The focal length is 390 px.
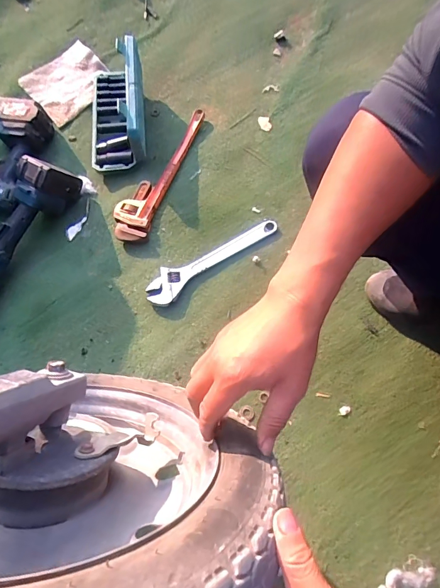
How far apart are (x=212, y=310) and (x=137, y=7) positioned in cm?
91.8

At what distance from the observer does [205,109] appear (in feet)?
3.073

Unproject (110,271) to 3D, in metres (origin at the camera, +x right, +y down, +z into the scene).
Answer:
(-0.221, -0.047, 0.793)

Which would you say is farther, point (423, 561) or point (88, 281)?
point (88, 281)

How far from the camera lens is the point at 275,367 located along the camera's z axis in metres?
0.348

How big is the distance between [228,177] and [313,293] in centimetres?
56.8

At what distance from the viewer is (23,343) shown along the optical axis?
76.0 centimetres

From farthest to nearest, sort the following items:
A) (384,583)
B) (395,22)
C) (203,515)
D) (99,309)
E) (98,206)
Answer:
1. (395,22)
2. (98,206)
3. (99,309)
4. (384,583)
5. (203,515)

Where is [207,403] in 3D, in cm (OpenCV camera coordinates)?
(-1.1, 10.1, 36.2)

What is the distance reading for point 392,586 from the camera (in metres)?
0.571

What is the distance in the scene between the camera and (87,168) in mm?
897

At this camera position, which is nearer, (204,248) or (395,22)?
(204,248)

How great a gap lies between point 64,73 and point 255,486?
43.35 inches

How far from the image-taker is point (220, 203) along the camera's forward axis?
82.5 cm

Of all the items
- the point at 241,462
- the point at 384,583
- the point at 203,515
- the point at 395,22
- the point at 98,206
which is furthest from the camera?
the point at 395,22

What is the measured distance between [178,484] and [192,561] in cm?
16.3

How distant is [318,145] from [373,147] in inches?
3.48

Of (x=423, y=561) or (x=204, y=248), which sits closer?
(x=423, y=561)

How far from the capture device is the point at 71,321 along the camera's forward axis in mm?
767

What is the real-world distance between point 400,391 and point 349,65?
2.587 ft

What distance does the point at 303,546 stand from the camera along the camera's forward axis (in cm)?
27.8

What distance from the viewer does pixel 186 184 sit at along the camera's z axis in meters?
0.855

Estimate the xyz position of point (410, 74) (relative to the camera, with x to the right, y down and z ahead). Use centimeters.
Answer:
(15.0, -17.3, 30.9)
